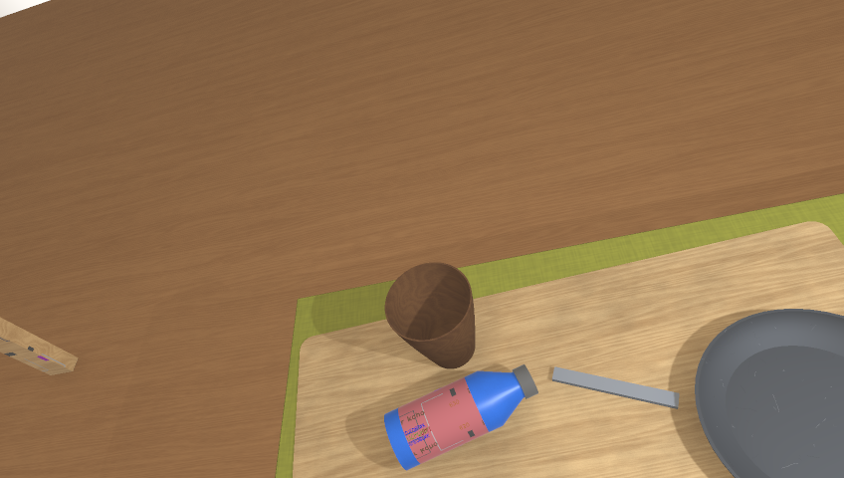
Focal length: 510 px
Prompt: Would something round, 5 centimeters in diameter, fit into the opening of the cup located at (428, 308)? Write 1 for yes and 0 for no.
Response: 1

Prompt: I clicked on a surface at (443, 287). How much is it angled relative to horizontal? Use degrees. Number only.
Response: 81

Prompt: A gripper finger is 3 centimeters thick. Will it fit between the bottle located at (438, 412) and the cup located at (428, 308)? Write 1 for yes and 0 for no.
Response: 0

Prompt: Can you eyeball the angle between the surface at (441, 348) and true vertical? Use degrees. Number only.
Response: 8

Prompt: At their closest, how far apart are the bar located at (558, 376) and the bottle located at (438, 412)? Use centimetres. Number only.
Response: 2

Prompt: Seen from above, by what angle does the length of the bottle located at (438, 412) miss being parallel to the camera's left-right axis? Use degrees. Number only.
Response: 20

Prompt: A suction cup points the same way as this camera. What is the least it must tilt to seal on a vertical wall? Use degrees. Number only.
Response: 50

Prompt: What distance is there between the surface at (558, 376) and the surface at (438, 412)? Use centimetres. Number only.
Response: 13

